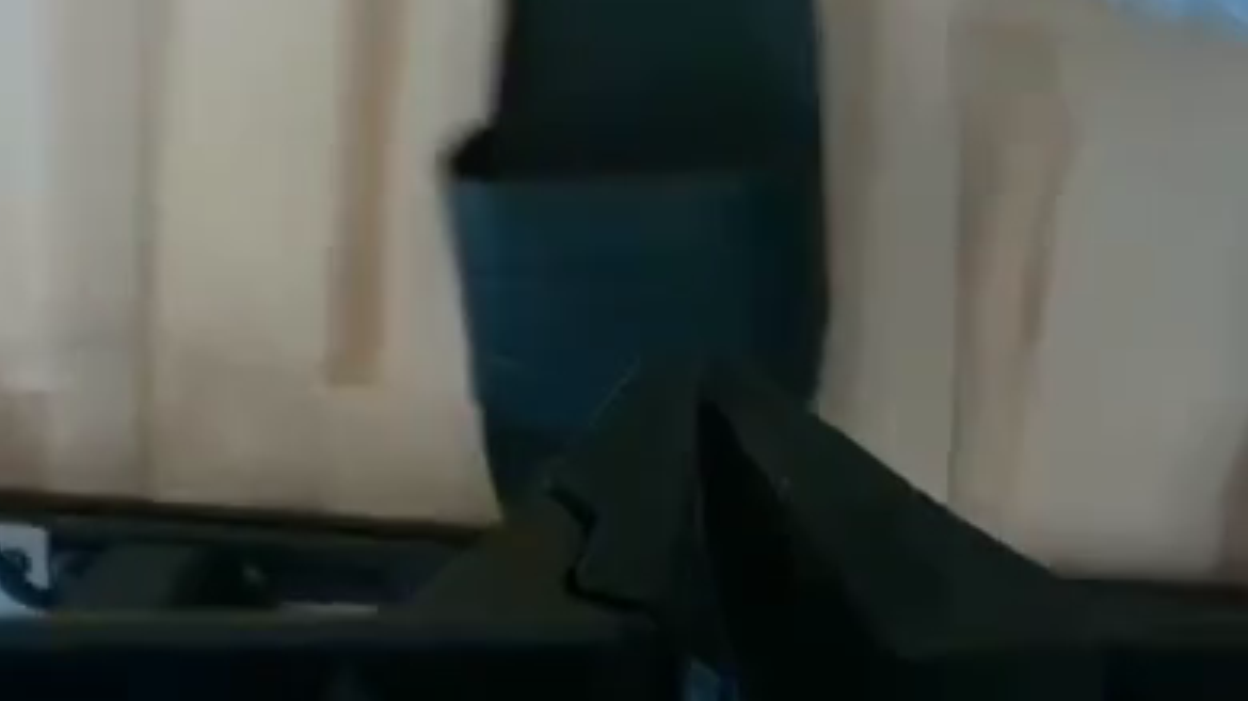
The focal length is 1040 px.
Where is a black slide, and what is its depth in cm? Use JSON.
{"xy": [635, 177], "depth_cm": 25.7}
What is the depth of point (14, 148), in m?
0.309
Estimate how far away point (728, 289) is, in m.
0.263
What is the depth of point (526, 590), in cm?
6.0
